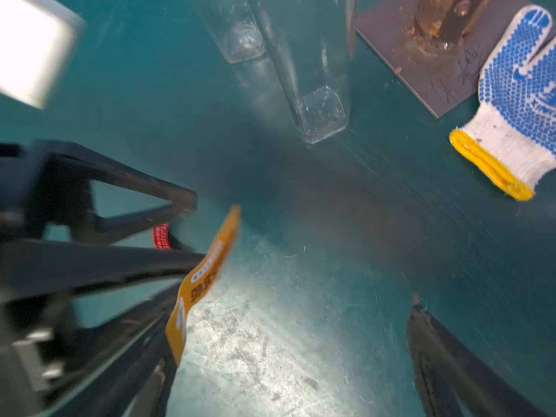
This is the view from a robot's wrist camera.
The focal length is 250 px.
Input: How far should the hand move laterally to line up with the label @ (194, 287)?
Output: 4 cm to the left, more or less.
